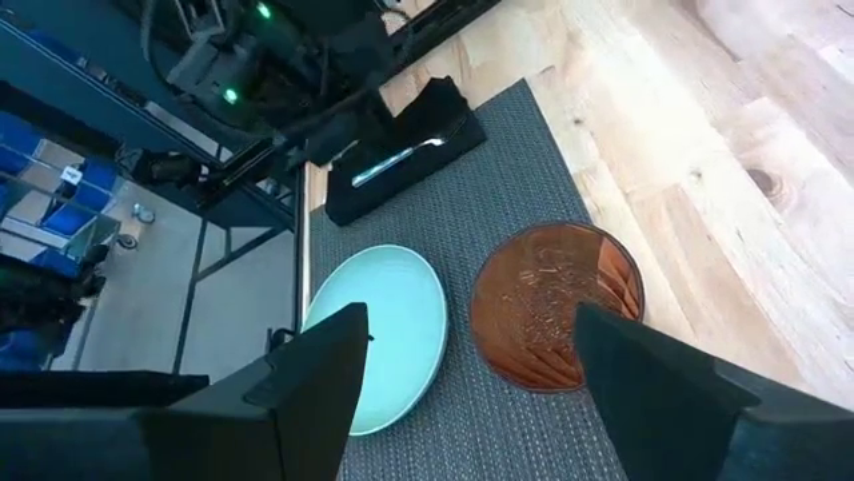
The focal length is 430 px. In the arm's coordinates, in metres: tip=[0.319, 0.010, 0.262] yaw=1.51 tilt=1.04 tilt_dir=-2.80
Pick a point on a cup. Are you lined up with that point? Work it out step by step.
Cup: pixel (558, 306)
Where the gripper would land, going straight down: (659, 439)
Offset right in the picture ≈ -0.008 m
Offset up in the picture ≈ 0.043 m
Picture right, in the arm's axes = (cos(yaw), sin(yaw)) = (cos(1.51), sin(1.51)) = (0.061, 0.998)
Picture up, in the arm's axes = (-sin(yaw), cos(yaw)) = (-0.998, 0.061)
Move = offset right × picture right + offset up × picture up = -0.008 × (0.061, 0.998) + 0.043 × (-0.998, 0.061) = (-0.043, -0.005) m
New position = tip + move = (0.319, 0.010) + (-0.043, -0.005) = (0.276, 0.005) m
Distance to move = √((-0.043)² + (-0.005)²) = 0.043 m
Lined up (within 0.02 m)? 0.043 ≥ 0.02, so no
